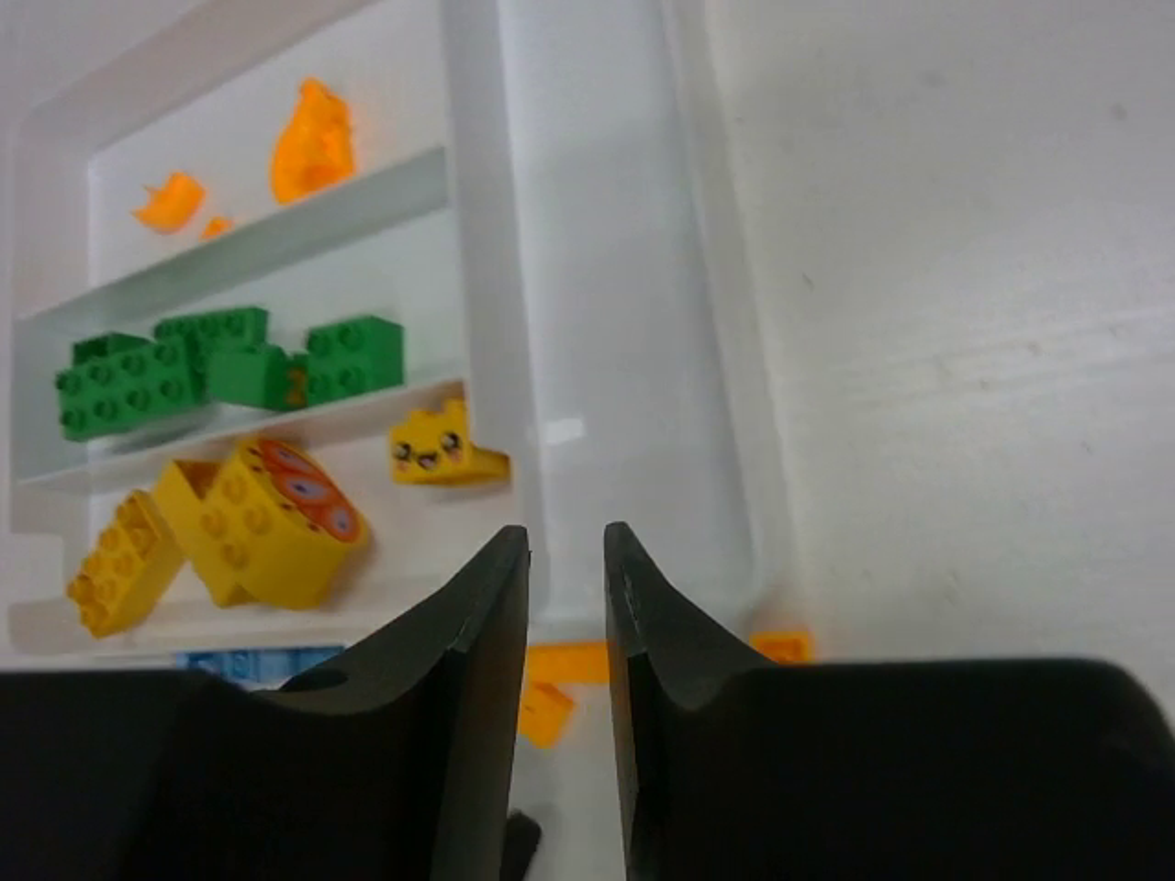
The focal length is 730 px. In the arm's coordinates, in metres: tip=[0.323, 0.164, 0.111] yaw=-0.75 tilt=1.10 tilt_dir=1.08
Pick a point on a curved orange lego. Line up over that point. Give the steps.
Curved orange lego: at (313, 155)
Spot straight below the gripper: (698, 546)
Gap right in the image ≈ -0.151 m
Gap up in the image ≈ 0.162 m
Image right, in the arm's axes = (cos(yaw), sin(yaw)) = (cos(-0.75), sin(-0.75)) = (0.732, -0.682)
Image up, in the arm's axes = (-sin(yaw), cos(yaw)) = (0.682, 0.732)
Move = gap right × image right + gap up × image up = -0.151 × (0.732, -0.682) + 0.162 × (0.682, 0.732) = (0.000, 0.222) m
Goal = tip + move = (0.323, 0.164) + (0.000, 0.222) = (0.323, 0.386) m
Length of the move = √(0.000² + 0.222²) = 0.222 m
Lined up before the move (within 0.02 m)? 0.222 ≥ 0.02, so no
